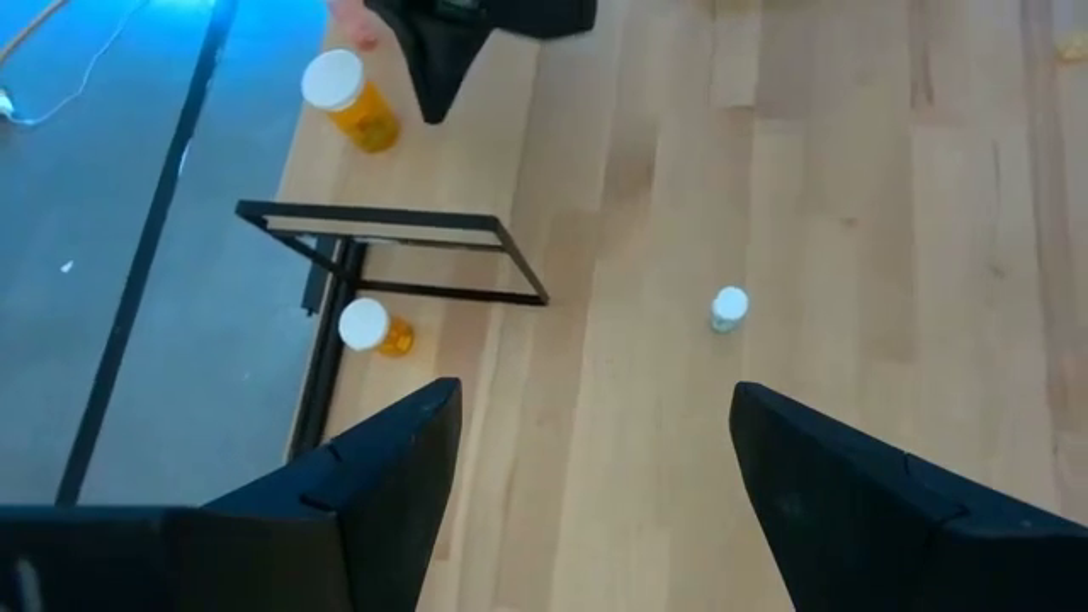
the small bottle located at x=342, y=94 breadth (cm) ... 3.8
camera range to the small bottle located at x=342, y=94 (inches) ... 15.0
